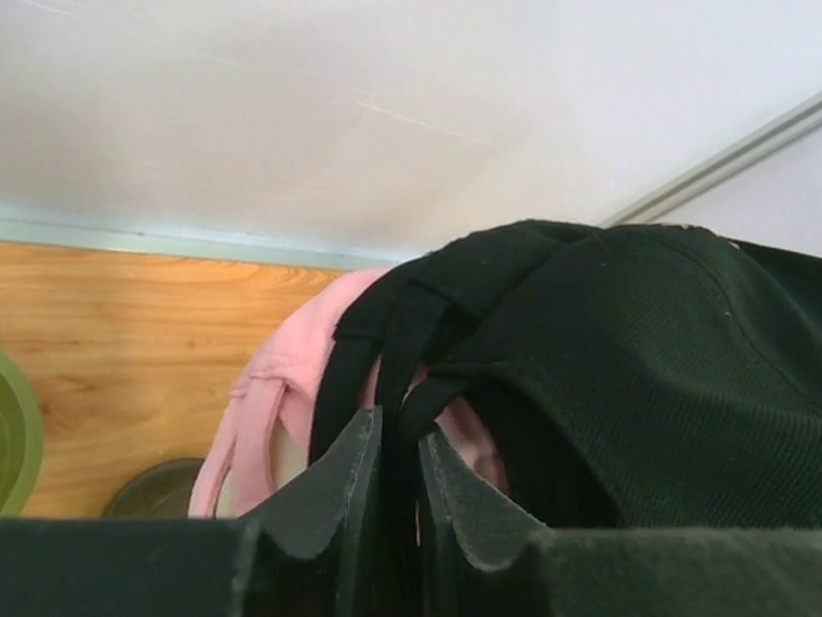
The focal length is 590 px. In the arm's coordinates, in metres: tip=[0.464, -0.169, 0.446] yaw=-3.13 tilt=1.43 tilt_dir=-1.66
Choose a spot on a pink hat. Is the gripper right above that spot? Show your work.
Pink hat: pixel (261, 442)
Going straight down, the gripper lands at: (396, 426)
Offset right in the picture ≈ -0.016 m
Offset up in the picture ≈ 0.007 m (measured parallel to the ground, though from here the point appears below the landing spot)
Picture right, in the arm's axes = (cos(yaw), sin(yaw)) = (cos(-3.13), sin(-3.13)) = (-1.000, -0.012)
Picture up, in the arm's axes = (-sin(yaw), cos(yaw)) = (0.012, -1.000)
Move = offset right · picture right + offset up · picture up = -0.016 · (-1.000, -0.012) + 0.007 · (0.012, -1.000) = (0.016, -0.007) m
Target = tip + move = (0.464, -0.169) + (0.016, -0.007) = (0.480, -0.176) m
Distance to move = √(0.016² + (-0.007)²) = 0.017 m
Lined up (within 0.02 m)? 0.017 < 0.02, so yes
